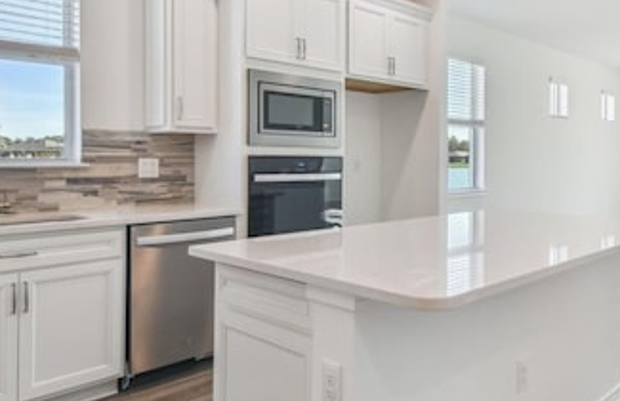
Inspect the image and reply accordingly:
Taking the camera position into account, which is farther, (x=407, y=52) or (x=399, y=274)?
(x=407, y=52)

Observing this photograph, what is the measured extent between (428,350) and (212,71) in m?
2.46

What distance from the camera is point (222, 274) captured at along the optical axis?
6.48ft

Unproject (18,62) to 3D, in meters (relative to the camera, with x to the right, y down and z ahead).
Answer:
(-1.52, -0.76, 3.28)

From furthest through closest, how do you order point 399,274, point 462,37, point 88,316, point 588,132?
point 588,132
point 462,37
point 88,316
point 399,274

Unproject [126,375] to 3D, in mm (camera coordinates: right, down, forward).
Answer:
(-903, 891, 3156)

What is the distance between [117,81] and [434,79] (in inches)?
90.5

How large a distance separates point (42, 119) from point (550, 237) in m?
2.77

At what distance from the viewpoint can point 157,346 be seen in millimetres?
3205

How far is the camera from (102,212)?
3.33 metres

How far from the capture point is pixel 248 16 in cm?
338

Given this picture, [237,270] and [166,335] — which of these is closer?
[237,270]

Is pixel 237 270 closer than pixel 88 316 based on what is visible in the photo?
Yes

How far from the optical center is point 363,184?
186 inches

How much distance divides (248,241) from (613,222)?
68.1 inches

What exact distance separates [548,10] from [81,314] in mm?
4798

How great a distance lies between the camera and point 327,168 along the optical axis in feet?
12.6

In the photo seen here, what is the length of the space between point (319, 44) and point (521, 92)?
3795 millimetres

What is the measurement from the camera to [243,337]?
189 cm

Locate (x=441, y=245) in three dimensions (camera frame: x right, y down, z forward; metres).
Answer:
(0.49, 0.16, 1.97)

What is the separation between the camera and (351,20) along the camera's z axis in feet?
12.7

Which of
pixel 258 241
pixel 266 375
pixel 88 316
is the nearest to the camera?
pixel 266 375

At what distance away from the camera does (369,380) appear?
4.92ft
